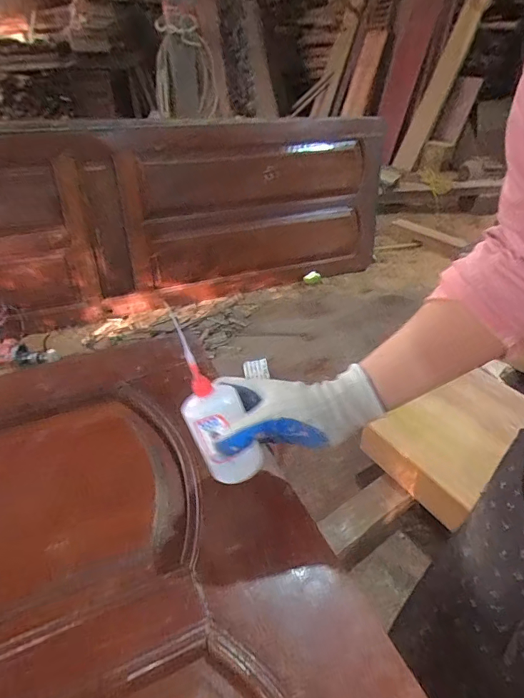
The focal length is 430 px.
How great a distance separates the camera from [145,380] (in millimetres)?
625

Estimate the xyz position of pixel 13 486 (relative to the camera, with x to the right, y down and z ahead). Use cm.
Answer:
(-27.6, 15.3, 48.2)

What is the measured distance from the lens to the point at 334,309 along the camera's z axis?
2.284 metres

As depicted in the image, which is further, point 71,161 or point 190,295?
point 190,295

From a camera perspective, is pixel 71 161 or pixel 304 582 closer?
pixel 304 582

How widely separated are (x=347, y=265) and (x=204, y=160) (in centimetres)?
102.9

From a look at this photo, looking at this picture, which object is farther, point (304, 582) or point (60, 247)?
point (60, 247)

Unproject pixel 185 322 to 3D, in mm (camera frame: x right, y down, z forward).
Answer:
(-388, -135, 2190)

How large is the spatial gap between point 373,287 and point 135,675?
2332mm

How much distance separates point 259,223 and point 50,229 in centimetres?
101.2

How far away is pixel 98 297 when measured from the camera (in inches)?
86.56

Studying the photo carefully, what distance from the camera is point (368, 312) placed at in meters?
2.203

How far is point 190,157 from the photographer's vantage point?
206.7 centimetres

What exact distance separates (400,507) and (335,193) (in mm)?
1715

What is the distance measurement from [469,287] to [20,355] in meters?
1.971

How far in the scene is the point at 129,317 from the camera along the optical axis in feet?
7.359

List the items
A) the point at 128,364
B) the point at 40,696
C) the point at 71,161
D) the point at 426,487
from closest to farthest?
the point at 40,696 → the point at 128,364 → the point at 426,487 → the point at 71,161

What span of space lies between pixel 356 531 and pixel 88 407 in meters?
0.847

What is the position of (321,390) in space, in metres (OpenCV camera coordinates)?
(0.055, 0.038, 0.403)

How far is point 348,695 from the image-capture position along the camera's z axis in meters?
0.328

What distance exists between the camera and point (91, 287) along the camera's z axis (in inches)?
86.03

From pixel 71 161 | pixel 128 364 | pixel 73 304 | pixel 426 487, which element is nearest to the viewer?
pixel 128 364

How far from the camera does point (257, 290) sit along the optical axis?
245.1 centimetres
